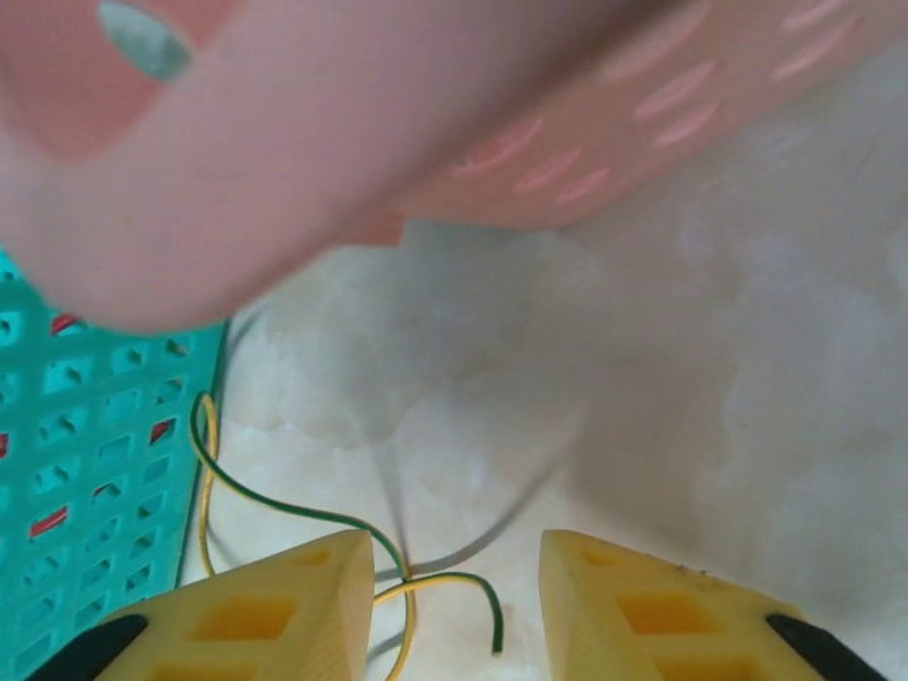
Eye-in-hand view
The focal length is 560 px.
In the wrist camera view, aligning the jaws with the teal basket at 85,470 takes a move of 74 millimeters to the left and 2 millimeters up.
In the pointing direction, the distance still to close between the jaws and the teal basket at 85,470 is 20 millimeters.
